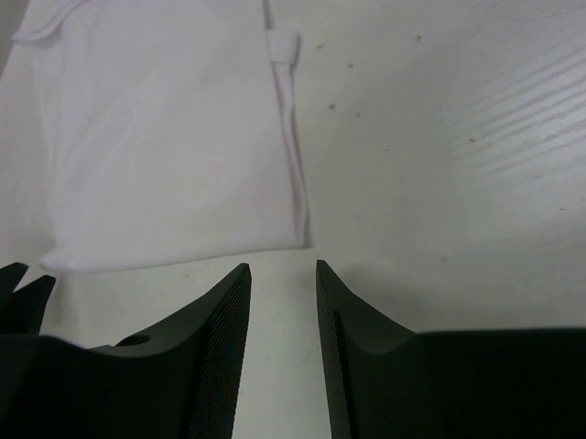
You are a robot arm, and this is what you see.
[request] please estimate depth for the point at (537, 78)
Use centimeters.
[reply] 11.9 centimeters.
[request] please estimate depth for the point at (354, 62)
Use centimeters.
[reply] 16.0 centimeters.
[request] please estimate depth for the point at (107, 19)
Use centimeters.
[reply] 29.7 centimeters.
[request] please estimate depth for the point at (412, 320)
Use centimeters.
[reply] 15.2 centimeters.
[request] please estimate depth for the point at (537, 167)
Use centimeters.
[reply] 12.0 centimeters.
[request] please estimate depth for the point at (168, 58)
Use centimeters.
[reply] 24.6 centimeters.
